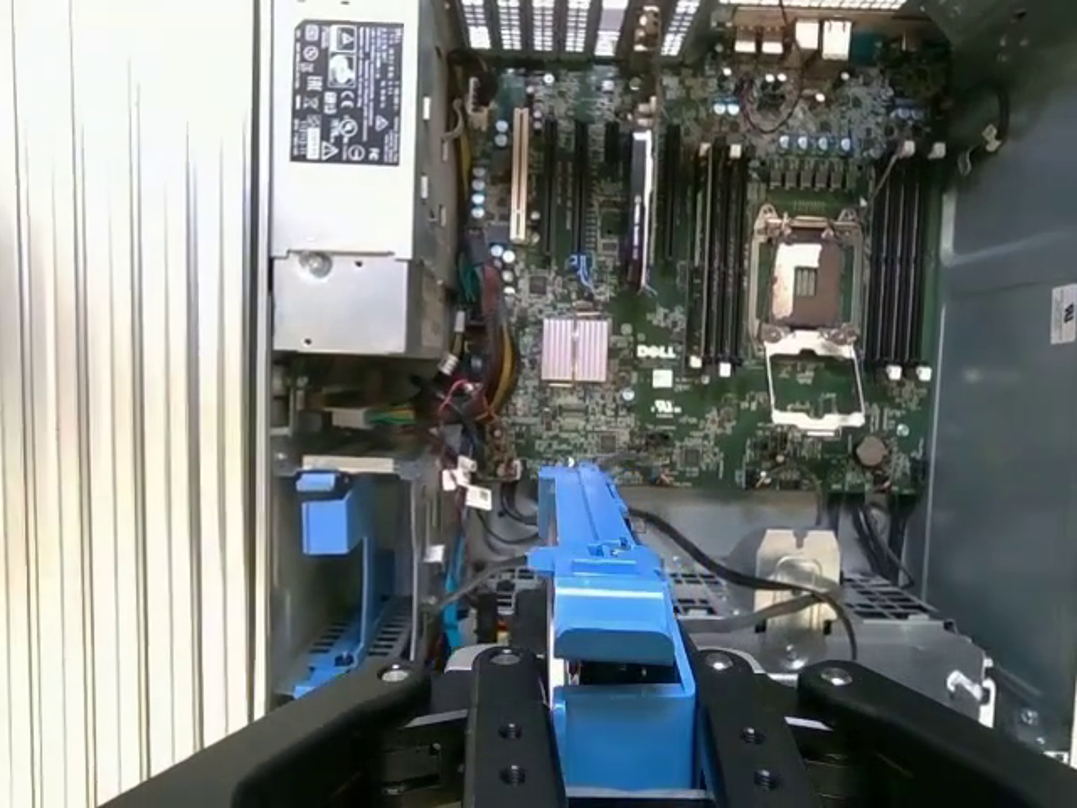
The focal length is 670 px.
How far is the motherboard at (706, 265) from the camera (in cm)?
45.9
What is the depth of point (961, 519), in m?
0.430
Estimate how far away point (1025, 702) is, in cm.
36.7
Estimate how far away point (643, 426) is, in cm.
46.6
